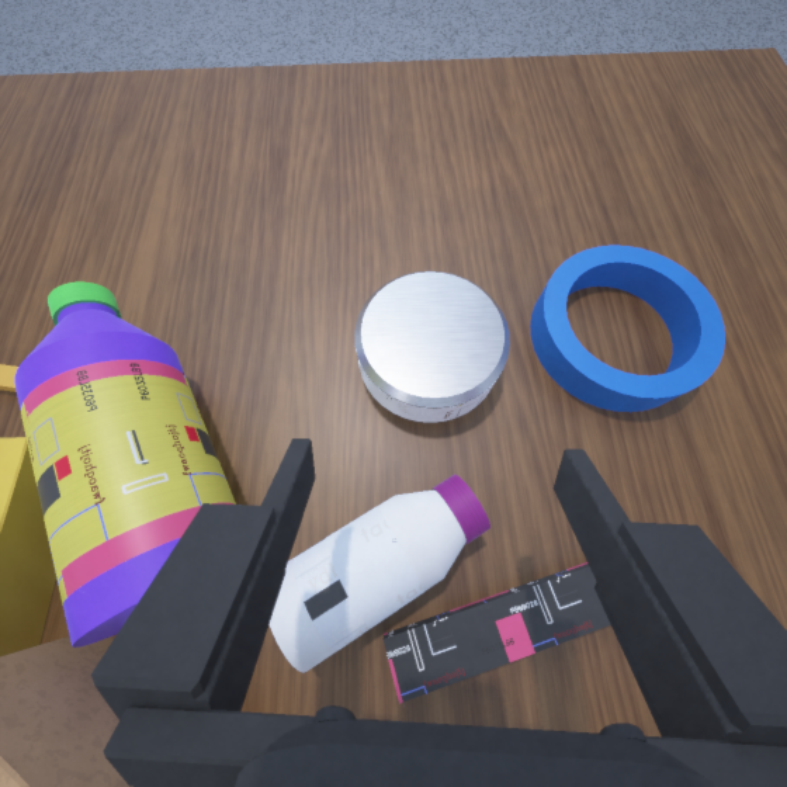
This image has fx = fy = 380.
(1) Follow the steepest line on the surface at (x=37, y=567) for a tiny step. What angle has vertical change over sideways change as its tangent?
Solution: Roughly 90°.
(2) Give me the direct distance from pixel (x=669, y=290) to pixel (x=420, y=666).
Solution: Roughly 252 millimetres.
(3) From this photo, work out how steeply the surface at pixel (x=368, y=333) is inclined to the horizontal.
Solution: Roughly 2°.
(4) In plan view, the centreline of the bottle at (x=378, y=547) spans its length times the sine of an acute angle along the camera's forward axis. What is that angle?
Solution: Roughly 31°.
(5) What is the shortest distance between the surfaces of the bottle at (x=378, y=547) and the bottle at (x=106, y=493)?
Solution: Roughly 10 millimetres.
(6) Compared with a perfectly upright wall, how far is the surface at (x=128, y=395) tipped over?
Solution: Roughly 53°.
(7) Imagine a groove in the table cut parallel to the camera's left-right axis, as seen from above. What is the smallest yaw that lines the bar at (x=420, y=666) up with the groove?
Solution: Roughly 17°.
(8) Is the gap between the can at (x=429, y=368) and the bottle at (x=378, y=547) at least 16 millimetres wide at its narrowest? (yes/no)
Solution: Yes.
